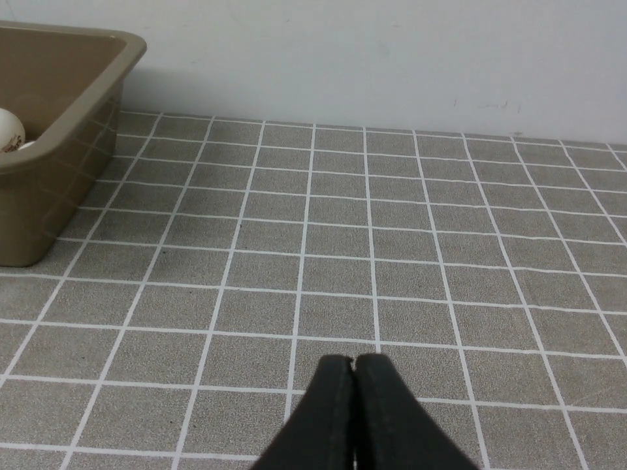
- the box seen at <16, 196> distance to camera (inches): 13.6
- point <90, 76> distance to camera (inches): 19.3
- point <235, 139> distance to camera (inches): 21.5
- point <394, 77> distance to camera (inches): 21.7
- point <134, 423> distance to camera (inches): 11.5
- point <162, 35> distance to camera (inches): 21.1
